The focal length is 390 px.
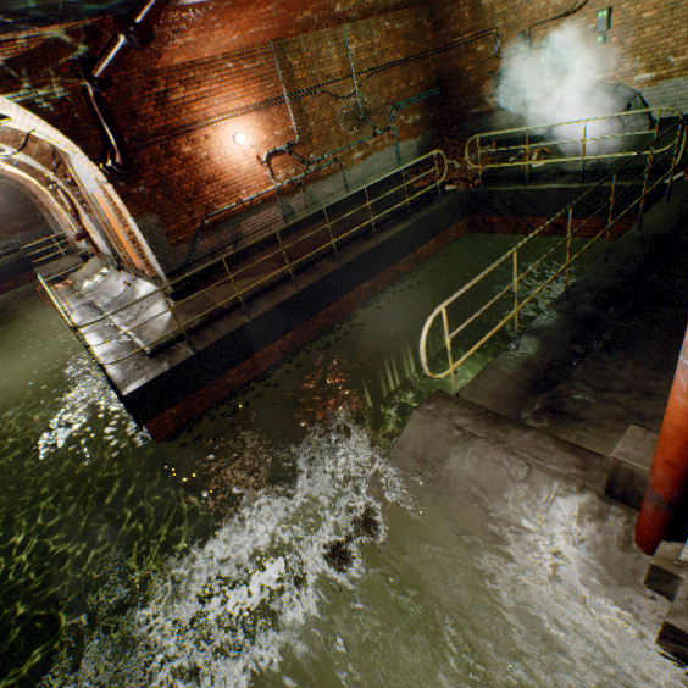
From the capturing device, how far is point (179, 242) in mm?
8724

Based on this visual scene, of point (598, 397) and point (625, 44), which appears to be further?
point (625, 44)

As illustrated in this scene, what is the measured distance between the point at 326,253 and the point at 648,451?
800cm

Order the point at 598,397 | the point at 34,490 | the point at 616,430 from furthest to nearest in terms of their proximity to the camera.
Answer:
the point at 34,490 → the point at 598,397 → the point at 616,430

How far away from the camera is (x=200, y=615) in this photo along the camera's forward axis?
26.1 feet

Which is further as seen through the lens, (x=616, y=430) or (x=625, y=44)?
(x=625, y=44)

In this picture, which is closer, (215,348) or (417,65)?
(215,348)

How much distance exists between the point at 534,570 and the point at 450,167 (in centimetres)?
1202

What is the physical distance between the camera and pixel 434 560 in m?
3.09

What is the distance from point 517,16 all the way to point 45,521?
65.0 feet

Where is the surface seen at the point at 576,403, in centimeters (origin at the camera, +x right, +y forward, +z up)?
(224, 383, -58)

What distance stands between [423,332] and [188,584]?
865 centimetres

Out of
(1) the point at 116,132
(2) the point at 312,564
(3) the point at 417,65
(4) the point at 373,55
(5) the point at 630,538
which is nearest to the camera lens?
(5) the point at 630,538

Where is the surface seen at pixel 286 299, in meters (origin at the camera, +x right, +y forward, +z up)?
(-1.22, 8.18, 0.92)

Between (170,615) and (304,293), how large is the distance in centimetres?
768

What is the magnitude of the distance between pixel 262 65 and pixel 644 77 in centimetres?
852

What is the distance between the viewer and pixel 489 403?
14.1 feet

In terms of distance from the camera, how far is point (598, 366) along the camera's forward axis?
13.7 ft

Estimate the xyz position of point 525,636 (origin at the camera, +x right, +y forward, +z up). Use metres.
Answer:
(1.20, 2.55, -1.94)

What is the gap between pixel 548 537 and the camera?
2.90 m

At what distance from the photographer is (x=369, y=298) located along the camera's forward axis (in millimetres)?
9855

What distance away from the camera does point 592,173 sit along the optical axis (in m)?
9.51

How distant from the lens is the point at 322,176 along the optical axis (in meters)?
10.7
